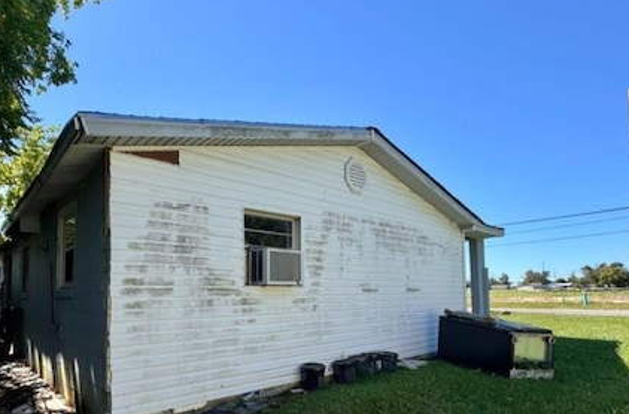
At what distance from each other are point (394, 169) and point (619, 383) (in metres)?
4.91

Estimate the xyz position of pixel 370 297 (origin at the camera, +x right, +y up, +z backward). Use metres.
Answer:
(0.96, -1.58, -7.72)

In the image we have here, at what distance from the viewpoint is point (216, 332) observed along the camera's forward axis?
206 inches

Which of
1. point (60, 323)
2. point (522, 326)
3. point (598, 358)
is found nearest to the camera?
point (60, 323)

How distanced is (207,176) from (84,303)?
208cm

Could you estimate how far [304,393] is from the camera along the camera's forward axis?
5839 mm

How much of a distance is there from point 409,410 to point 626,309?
25103 millimetres

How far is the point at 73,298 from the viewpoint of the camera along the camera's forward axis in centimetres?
545

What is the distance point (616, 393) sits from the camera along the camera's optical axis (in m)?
6.19

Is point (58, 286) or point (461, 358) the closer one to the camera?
point (58, 286)

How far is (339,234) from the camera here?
7.24 metres

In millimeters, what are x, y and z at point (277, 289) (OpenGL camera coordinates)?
(-513, -1153, -6091)

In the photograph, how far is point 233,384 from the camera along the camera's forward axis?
5.32 metres

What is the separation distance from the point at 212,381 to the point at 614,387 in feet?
18.8

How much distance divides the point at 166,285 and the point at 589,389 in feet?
19.8

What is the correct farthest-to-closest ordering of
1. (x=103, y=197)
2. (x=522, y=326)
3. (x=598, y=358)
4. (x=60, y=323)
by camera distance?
(x=598, y=358) → (x=522, y=326) → (x=60, y=323) → (x=103, y=197)

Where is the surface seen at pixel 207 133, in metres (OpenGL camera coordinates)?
(-1.22, 0.83, -5.07)

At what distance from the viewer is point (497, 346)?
24.5ft

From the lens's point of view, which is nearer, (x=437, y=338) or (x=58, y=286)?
(x=58, y=286)

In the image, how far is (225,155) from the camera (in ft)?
18.6

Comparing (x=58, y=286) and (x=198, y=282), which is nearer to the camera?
(x=198, y=282)

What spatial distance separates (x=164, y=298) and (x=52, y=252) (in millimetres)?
3056

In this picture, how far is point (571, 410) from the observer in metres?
5.41
